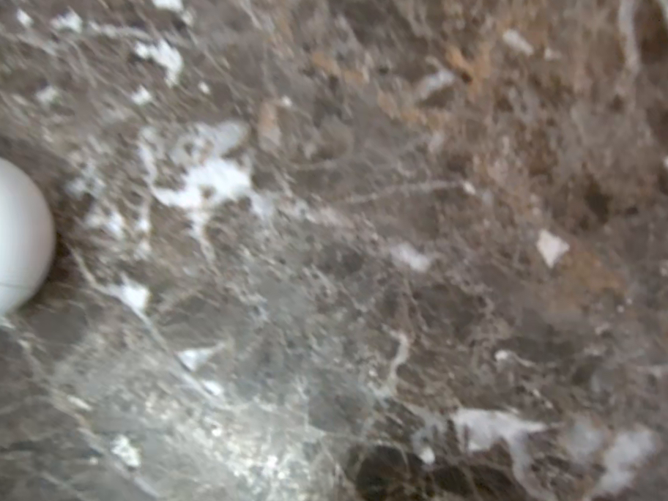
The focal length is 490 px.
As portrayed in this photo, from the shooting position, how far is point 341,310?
0.397 feet

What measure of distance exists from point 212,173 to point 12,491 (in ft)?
0.313

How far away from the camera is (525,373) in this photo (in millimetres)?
112

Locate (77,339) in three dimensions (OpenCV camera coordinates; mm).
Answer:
(-68, 23, 133)

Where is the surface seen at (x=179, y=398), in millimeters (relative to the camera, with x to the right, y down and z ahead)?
(-39, 36, 125)

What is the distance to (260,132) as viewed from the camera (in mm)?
131

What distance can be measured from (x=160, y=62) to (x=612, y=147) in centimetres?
11.7

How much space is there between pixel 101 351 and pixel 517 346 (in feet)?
0.348

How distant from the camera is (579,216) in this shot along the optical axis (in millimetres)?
114

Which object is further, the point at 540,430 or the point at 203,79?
the point at 203,79

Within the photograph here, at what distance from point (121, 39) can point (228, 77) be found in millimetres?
33

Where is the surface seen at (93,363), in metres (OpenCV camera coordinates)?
(-0.064, 0.028, 0.131)

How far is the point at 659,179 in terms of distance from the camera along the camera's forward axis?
0.112 m

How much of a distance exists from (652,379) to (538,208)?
0.144 feet

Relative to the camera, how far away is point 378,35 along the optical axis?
128 mm

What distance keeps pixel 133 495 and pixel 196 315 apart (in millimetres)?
46

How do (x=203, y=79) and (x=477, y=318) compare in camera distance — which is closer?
(x=477, y=318)

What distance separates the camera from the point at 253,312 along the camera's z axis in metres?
0.125

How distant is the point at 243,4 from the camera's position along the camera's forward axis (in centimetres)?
13.6

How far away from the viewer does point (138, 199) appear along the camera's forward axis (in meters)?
0.134
